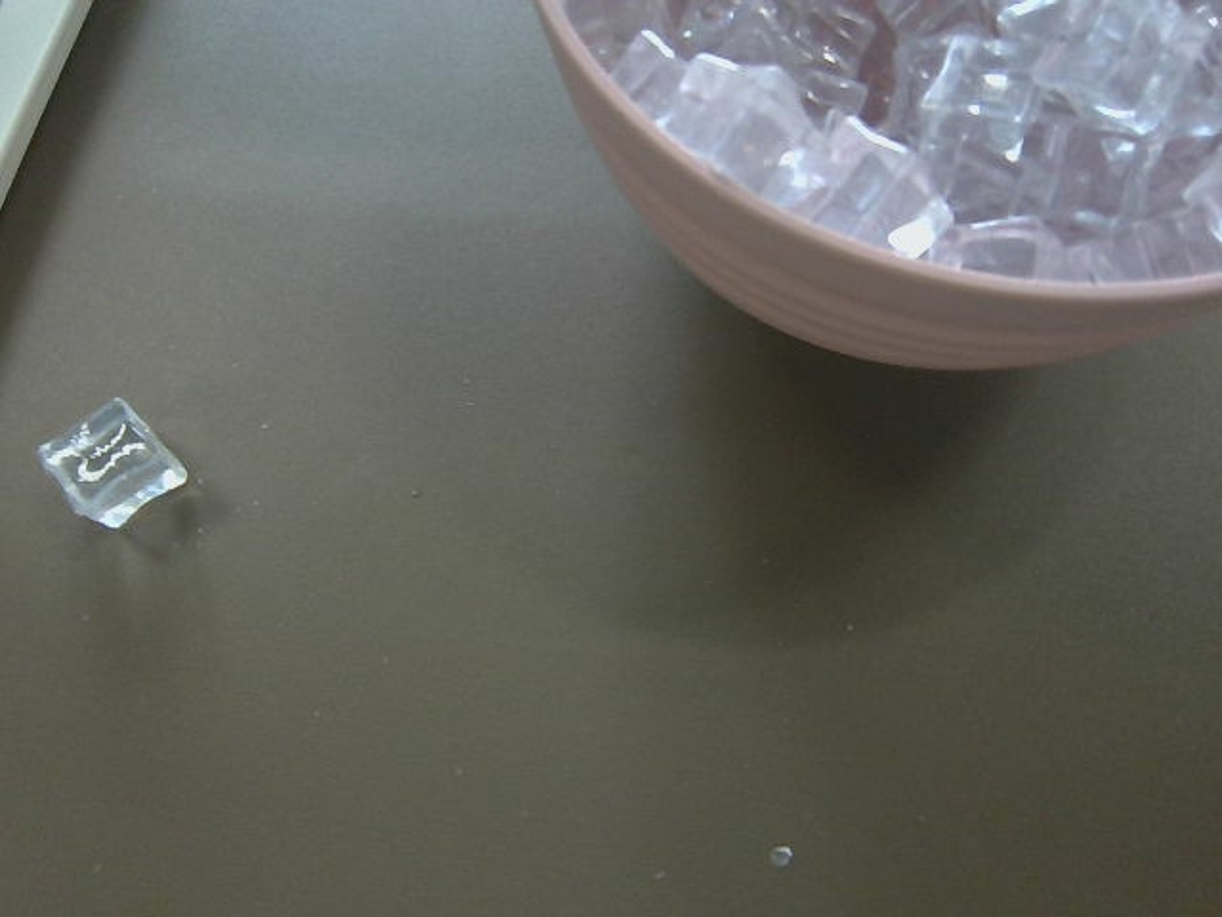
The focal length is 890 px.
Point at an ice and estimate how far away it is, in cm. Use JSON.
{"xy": [111, 467], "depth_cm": 22.1}
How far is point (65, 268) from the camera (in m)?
0.257
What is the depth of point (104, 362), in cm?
24.7
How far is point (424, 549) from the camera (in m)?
0.229
